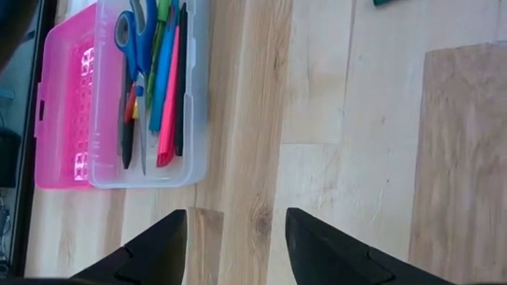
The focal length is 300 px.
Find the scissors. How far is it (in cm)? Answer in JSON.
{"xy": [136, 24], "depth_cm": 29.4}
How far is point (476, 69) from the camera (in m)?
0.164
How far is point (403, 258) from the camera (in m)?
0.176
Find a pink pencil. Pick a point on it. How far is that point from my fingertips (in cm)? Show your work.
Where the fingertips would meet: pixel (238, 224), depth ≈ 11.0 cm
Pink pencil: pixel (167, 129), depth ≈ 28.1 cm
Ahead = object depth - fingertip depth = 28.1 - 11.0 = 17.1 cm
Right of the fingertips ≈ -5.0 cm
Down from the fingertips ≈ -5.8 cm
Total distance = √(ahead² + right² + down²) = √(17.1² + (-5.0)² + (-5.8)²) = 18.7 cm
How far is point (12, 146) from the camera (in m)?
2.485
